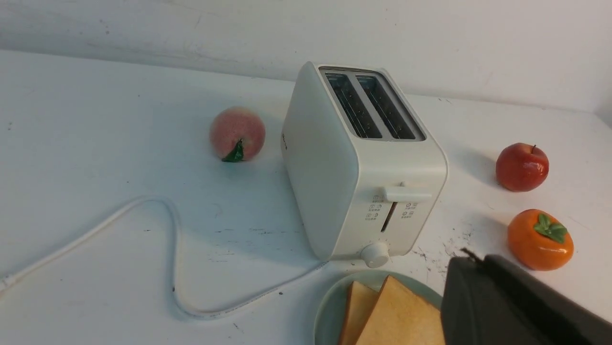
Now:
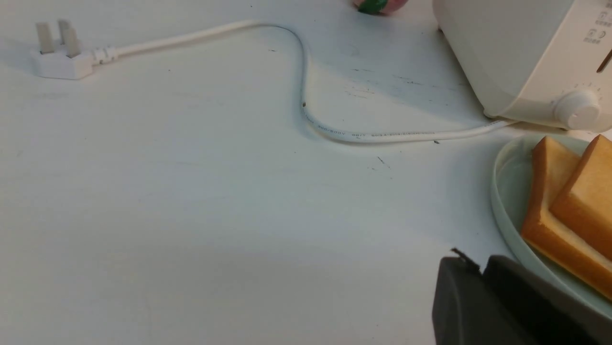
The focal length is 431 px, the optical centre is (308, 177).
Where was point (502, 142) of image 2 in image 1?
[331, 279]
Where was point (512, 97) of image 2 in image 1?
[328, 254]
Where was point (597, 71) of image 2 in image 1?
[381, 231]
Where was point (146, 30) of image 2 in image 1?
[37, 237]
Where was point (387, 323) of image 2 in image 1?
out of view
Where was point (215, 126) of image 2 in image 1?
[103, 331]
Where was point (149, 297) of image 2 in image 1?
out of view
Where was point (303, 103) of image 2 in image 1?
[173, 288]
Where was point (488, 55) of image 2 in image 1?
[313, 216]
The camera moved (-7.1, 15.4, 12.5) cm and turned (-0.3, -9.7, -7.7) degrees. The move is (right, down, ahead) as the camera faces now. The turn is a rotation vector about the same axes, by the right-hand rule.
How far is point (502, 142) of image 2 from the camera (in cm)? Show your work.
In image 1: (331, 279)
Lens distortion: small
Without the rotation = (331, 279) rotated by (0.3, 9.7, 7.7) degrees = (391, 286)
Disparity in y = 286 - 142 = 144 px
Pixels from centre = 286 - 177 = 109 px
Depth = (focal length · move down - pixels from centre · move ahead) / disparity = (431 · 15.4 - 109 · 12.5) / 144 = (6637.4 - 1362.5) / 144 = 5274.9 / 144 = 36.6 cm
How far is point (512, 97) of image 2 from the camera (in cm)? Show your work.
In image 1: (328, 254)
Lens distortion: small
Without the rotation = (328, 254) rotated by (0.3, 9.7, 7.7) degrees = (391, 260)
Disparity in y = 260 - 97 = 163 px
Pixels from centre = 260 - 177 = 83 px
Depth = (focal length · move down - pixels from centre · move ahead) / disparity = (431 · 15.4 - 83 · 12.5) / 163 = (6637.4 - 1037.5) / 163 = 5599.9 / 163 = 34.4 cm
